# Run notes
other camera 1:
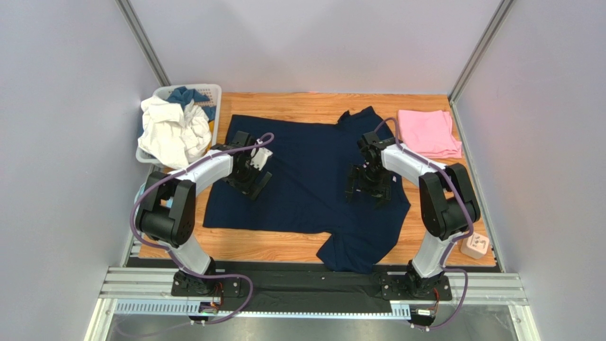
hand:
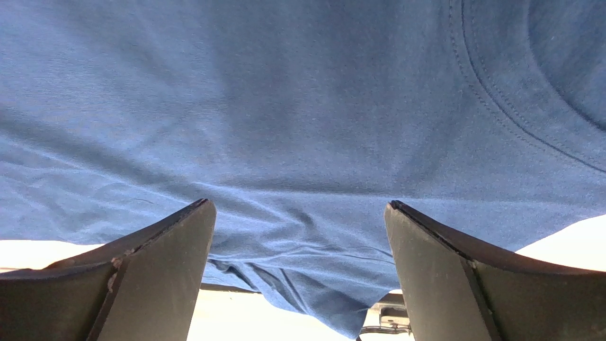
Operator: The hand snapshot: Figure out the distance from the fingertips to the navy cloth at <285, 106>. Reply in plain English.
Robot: 4.9 cm, roughly.
